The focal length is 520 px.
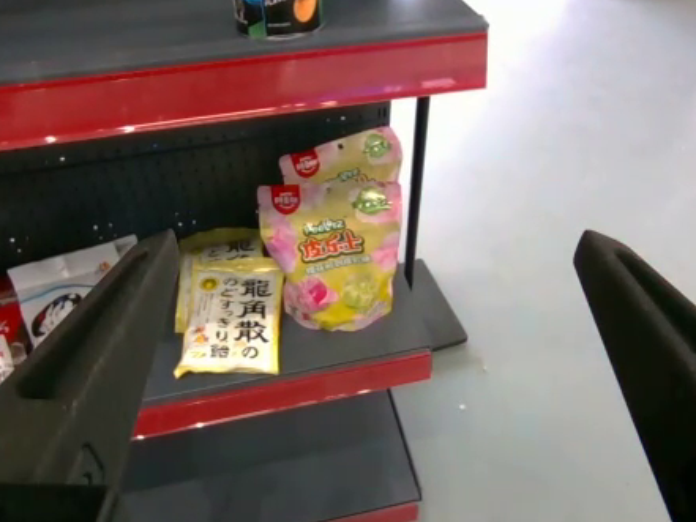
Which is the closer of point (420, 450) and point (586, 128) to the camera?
point (420, 450)

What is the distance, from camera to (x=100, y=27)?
402 millimetres

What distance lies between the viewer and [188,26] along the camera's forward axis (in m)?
0.399

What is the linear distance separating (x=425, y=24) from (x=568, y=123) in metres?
1.815

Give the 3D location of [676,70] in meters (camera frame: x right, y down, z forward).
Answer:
(1.395, -0.811, 2.259)

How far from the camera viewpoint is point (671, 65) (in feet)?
7.501

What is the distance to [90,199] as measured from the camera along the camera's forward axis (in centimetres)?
74.7

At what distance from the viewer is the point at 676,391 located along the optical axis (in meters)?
0.089

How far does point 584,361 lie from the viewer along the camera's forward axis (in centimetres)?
130.3

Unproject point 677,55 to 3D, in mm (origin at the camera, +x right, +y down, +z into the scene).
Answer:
(1452, -903, 2342)

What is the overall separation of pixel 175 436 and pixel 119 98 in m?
0.840

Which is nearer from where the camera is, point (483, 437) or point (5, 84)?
point (5, 84)

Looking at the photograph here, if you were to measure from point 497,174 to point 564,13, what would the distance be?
4.319 feet

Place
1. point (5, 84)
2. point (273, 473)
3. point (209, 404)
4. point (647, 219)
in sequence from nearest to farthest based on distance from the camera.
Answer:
point (5, 84)
point (209, 404)
point (273, 473)
point (647, 219)

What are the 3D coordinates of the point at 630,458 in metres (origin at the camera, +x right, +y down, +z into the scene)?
(0.612, 0.427, 1.140)

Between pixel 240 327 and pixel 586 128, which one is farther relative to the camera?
pixel 586 128

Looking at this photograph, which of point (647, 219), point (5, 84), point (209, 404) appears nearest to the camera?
point (5, 84)

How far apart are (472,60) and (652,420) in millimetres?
344

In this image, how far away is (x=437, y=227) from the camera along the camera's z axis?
5.317 ft

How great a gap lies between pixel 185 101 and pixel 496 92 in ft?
6.457

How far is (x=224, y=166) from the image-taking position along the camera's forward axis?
762 millimetres

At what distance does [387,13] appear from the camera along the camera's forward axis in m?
0.397

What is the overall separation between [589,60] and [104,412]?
2.598 m
